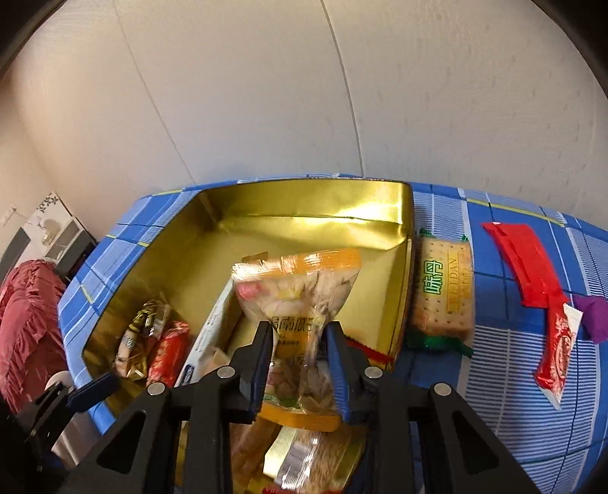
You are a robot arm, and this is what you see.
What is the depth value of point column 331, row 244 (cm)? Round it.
23
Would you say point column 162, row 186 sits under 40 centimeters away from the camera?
No
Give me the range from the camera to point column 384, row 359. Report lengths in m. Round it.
0.13
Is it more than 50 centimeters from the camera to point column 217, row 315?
No
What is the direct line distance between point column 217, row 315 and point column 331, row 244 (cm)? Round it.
13
